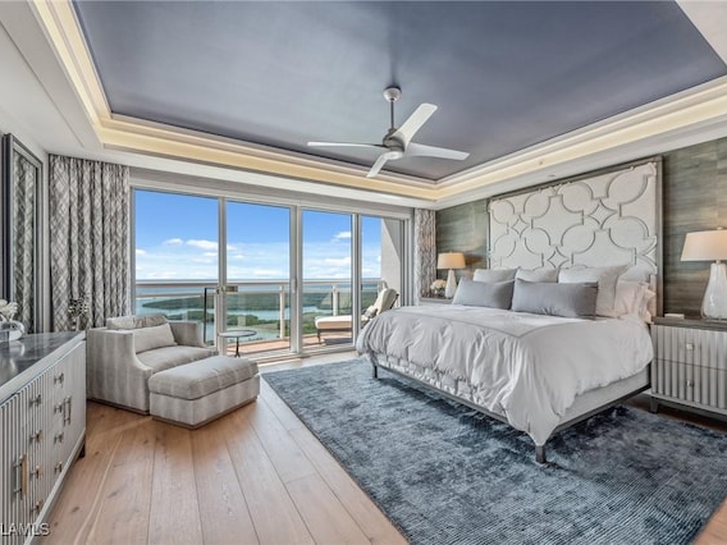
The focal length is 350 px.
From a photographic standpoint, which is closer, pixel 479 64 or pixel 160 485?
pixel 160 485

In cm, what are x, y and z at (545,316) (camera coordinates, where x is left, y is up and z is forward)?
(-166, -40, 318)

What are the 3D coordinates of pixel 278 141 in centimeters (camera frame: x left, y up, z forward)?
(94, 146, 396)

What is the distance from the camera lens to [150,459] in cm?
234

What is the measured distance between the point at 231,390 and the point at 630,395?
3.39m

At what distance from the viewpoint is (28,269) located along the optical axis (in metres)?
3.11

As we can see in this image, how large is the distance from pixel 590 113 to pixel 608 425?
2.73m

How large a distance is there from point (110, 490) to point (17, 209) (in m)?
2.37

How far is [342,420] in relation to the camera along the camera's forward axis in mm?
2890

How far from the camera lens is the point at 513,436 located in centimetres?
256

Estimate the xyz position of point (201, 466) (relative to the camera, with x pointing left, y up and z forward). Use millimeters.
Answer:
(1014, -1217, 2251)

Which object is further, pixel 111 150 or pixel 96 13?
pixel 111 150

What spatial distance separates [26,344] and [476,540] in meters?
2.47

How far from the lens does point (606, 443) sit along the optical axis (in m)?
2.44

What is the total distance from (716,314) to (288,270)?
15.3 ft

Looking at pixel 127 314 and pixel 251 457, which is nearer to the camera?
pixel 251 457

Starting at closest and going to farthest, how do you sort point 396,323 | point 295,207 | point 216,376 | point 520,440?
point 520,440, point 216,376, point 396,323, point 295,207

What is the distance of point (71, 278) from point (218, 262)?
1.48 meters

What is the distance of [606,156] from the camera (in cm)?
359

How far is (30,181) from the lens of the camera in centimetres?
315

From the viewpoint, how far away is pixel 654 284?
11.2 feet

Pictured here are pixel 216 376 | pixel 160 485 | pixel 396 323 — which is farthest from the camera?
pixel 396 323

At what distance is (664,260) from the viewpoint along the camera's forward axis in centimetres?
339
